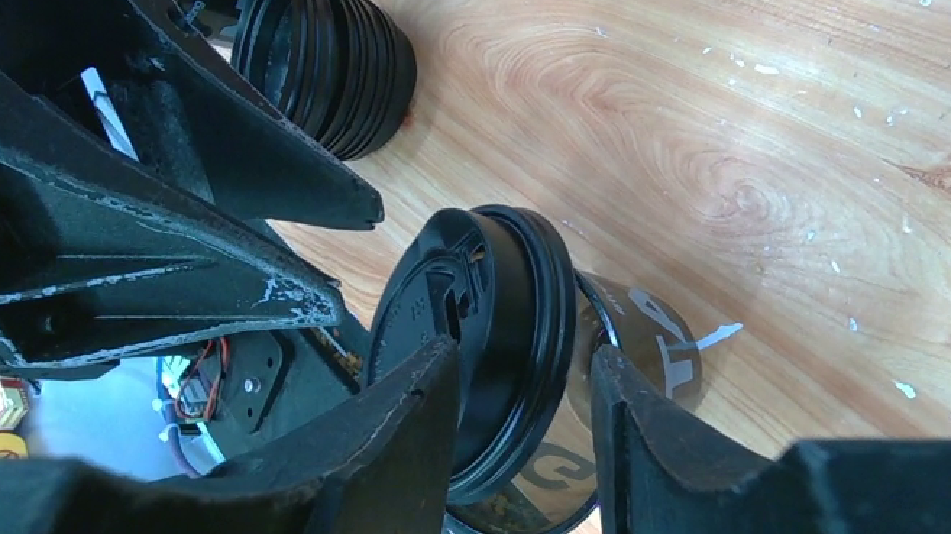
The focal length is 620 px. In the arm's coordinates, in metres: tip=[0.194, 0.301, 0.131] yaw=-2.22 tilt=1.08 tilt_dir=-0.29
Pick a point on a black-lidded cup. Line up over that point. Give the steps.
Black-lidded cup: pixel (488, 287)
Where the gripper would land: (538, 350)
Error right in the image ≈ -0.012 m
Error up in the image ≈ 0.016 m
Image right, in the arm's axes = (cos(yaw), sin(yaw)) = (cos(-2.22), sin(-2.22)) = (-0.605, -0.797)
Image up, in the arm's axes = (-sin(yaw), cos(yaw)) = (0.797, -0.605)
Move = error right × image right + error up × image up = -0.012 × (-0.605, -0.797) + 0.016 × (0.797, -0.605) = (0.020, 0.000) m
Target = tip + move = (0.194, 0.301) + (0.020, 0.000) = (0.214, 0.301) m
Distance to move = √(0.020² + 0.000²) = 0.02000 m
Lined up already (within 0.02 m)? 0.02000 ≥ 0.02, so no
